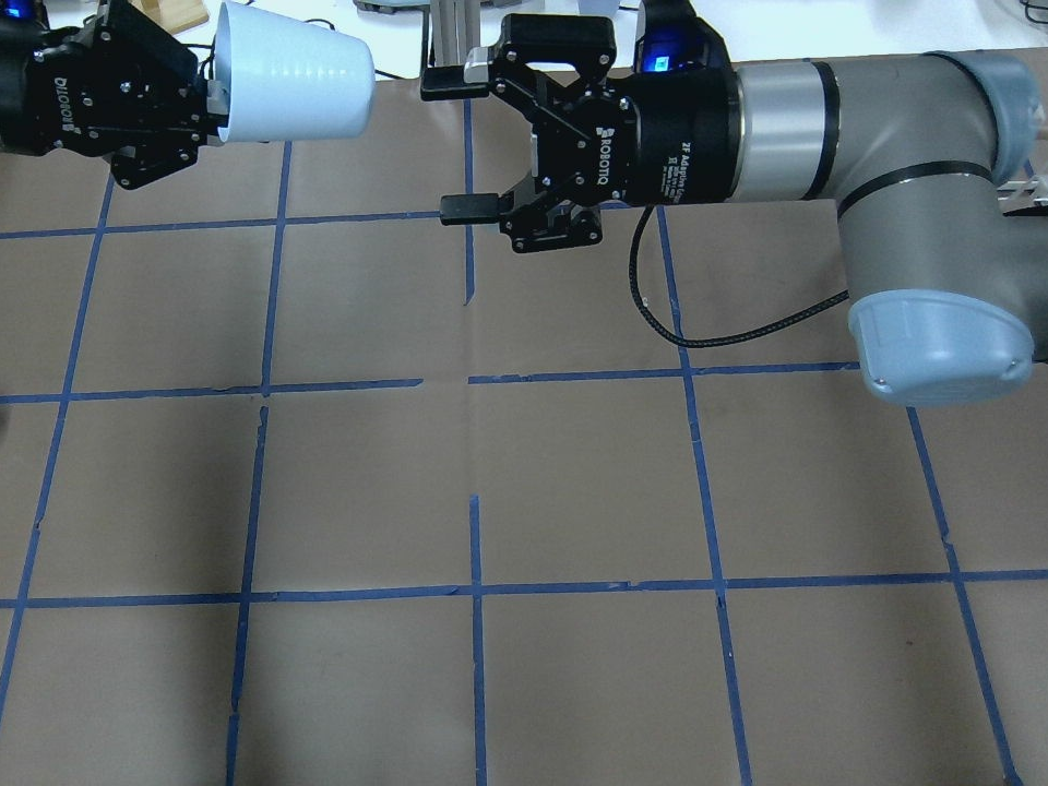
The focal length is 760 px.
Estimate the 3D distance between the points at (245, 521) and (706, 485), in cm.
50.0
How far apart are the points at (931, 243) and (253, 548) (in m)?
0.67
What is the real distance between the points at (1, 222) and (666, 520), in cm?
93.2
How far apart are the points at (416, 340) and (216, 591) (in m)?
0.36
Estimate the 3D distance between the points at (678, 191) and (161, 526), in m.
0.65
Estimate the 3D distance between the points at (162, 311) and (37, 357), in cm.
15.7
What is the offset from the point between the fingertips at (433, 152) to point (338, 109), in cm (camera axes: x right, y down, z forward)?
-5.5, -2.0, -1.4
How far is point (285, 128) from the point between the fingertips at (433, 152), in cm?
8.8
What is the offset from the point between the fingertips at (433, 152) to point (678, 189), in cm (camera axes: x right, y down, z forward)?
13.9, 3.1, -3.0
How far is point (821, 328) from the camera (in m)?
0.89
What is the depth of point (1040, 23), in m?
1.16
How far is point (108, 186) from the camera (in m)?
1.03
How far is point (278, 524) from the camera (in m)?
0.83
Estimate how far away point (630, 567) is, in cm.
78.9
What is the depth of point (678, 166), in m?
0.42
